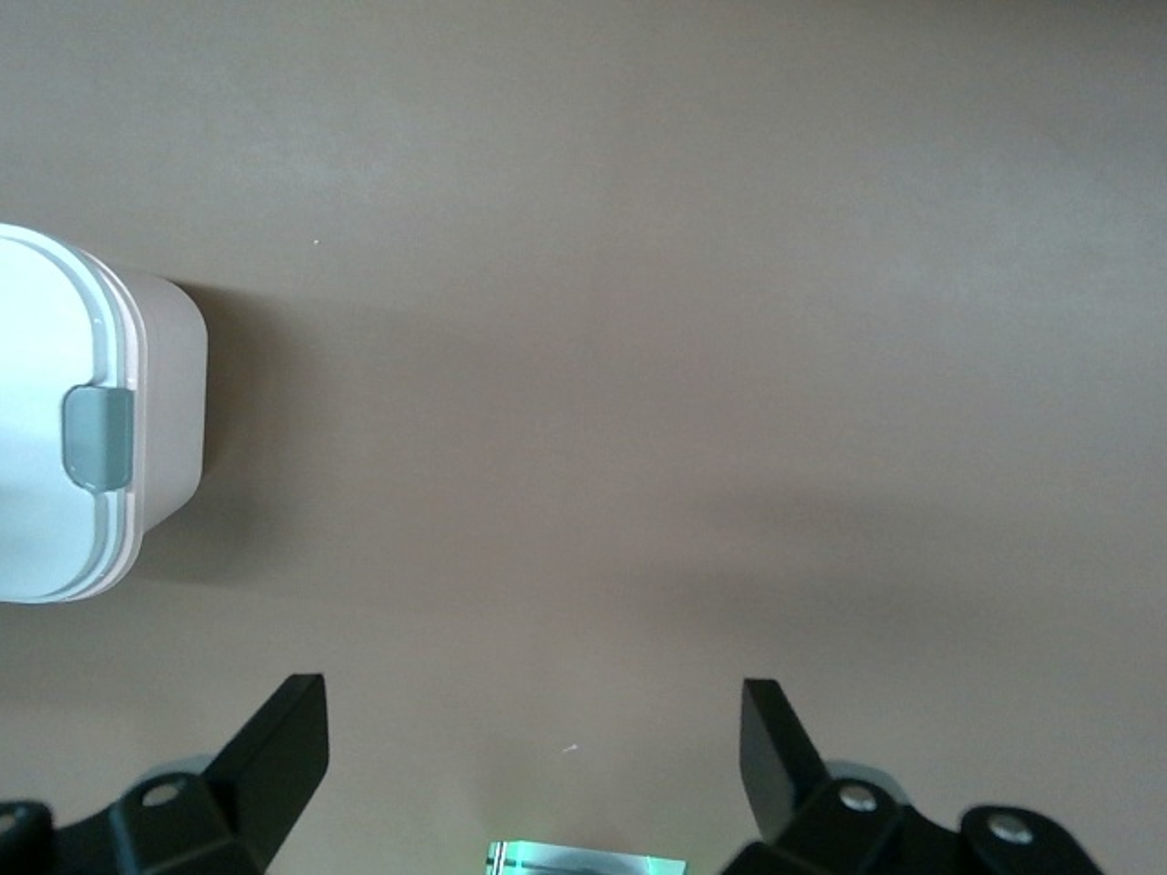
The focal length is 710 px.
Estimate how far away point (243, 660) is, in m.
0.64
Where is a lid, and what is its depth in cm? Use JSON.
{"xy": [66, 400], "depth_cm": 42.7}
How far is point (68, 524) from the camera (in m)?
0.44
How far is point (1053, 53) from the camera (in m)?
0.54
